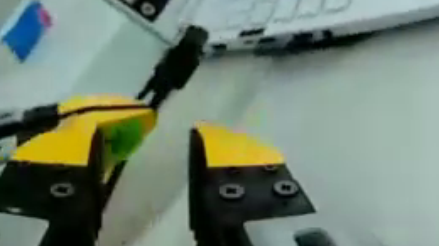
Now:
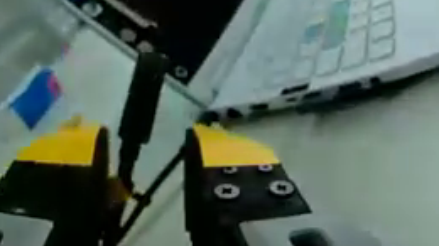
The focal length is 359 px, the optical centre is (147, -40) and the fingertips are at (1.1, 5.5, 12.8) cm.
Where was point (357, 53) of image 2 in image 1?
[314, 1]
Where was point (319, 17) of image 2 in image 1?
out of view
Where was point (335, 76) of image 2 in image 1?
[290, 23]
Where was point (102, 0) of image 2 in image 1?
out of view
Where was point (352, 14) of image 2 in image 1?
out of view
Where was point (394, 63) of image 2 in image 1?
[347, 17]
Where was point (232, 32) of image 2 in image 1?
out of view
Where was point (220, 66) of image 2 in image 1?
[186, 4]
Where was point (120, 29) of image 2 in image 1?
out of view
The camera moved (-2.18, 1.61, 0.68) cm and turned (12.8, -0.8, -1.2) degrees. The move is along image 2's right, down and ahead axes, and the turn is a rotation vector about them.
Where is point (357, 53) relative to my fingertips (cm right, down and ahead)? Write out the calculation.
In image 1: (314, 1)
Lens distortion: too large to triangulate
Estimated depth ≈ 18.5 cm
Right of the camera ≈ 12.6 cm
Down from the camera ≈ 5.6 cm
Offset = (right, down, depth) − fingertips = (12.6, 5.6, 18.5) − (1.1, 5.5, 12.8) = (11.5, 0.1, 5.7) cm
Would the fingertips close on that exact spot? no
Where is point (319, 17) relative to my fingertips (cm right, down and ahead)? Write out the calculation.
In image 1: out of view, so can't triangulate
Estimated depth ≈ 25.3 cm
Right of the camera ≈ 13.3 cm
Down from the camera ≈ 4.5 cm
Offset = (right, down, depth) − fingertips = (13.3, 4.5, 25.3) − (1.1, 5.5, 12.8) = (12.2, -1.0, 12.5) cm
Would the fingertips close on that exact spot? no
